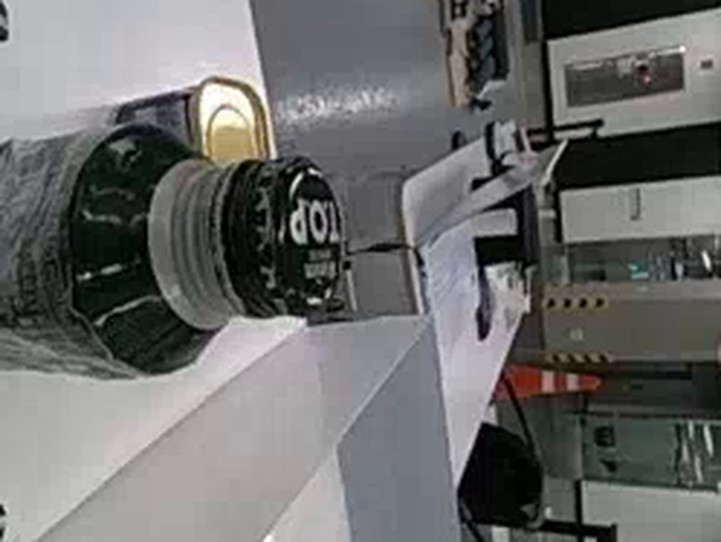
**Question:** How far does the camera sit from the bin at (175, 462)? Report lengths in centimeters. Return JSON.
**Answer:** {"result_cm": 25.9}

**Question:** Camera distance of point (522, 494)? Report lengths in centimeters. Return JSON.
**Answer:** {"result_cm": 172.1}

**Question:** What's the distance between the bin at (175, 462) and point (293, 288)? Report lengths in centimeters. Return JSON.
**Answer:** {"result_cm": 15.5}

**Question:** More than 11cm between the camera and point (125, 395)? Return JSON.
**Answer:** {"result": true}

